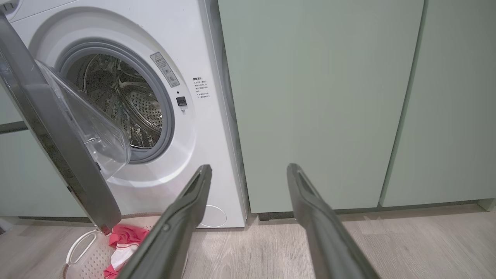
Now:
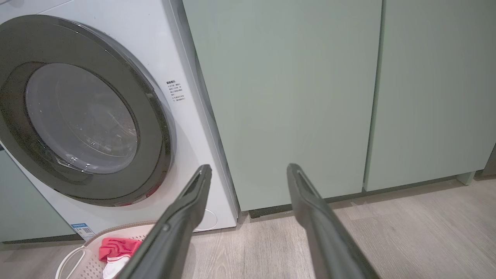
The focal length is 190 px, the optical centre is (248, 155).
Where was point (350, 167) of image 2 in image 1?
[368, 181]
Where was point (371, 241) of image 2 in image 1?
[382, 259]
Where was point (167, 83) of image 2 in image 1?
[193, 80]
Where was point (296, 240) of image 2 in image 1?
[304, 248]
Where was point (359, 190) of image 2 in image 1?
[375, 205]
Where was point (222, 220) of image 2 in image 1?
[231, 219]
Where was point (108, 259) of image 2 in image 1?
[117, 245]
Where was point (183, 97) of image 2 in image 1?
[207, 94]
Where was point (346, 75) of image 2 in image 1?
[375, 86]
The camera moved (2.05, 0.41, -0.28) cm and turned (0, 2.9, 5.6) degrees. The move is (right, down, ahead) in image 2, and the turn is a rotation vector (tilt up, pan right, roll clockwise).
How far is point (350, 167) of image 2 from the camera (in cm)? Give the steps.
Match in image 1: (368, 181)
Lens distortion: small
Corrected for the turn = (368, 181) rotated by (0, -2.9, -5.6) degrees = (357, 169)
Parallax in x = 357 - 350 = 7 px, too small to triangulate
Depth by eye ≈ 59.1 cm
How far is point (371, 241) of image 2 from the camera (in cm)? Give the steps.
Match in image 1: (382, 259)
Lens distortion: small
Corrected for the turn = (382, 259) rotated by (0, -2.9, -5.6) degrees = (377, 243)
Parallax in x = 377 - 371 = 6 px, too small to triangulate
Depth by eye ≈ 57.3 cm
